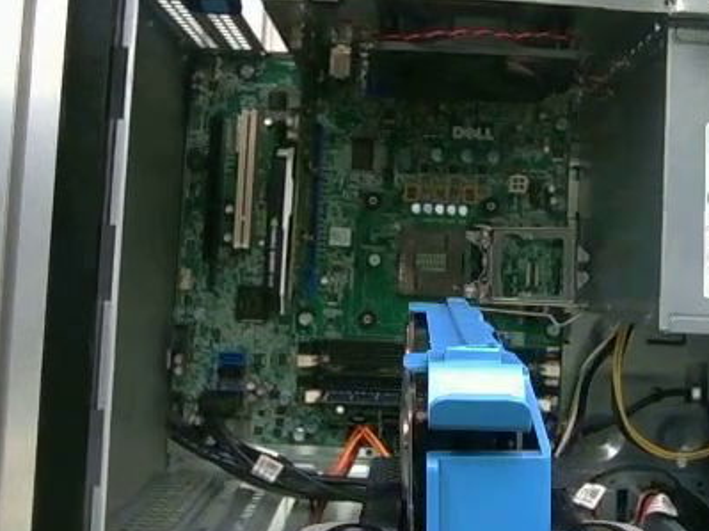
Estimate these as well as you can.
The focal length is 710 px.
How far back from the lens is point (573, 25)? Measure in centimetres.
approximately 30.5 centimetres
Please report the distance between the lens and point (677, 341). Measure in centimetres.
approximately 44.3 centimetres
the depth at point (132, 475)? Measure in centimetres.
approximately 39.0 centimetres
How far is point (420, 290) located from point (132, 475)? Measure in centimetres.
approximately 19.1 centimetres
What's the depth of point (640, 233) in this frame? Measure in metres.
approximately 0.325 metres
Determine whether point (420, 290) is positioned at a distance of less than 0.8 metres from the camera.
yep
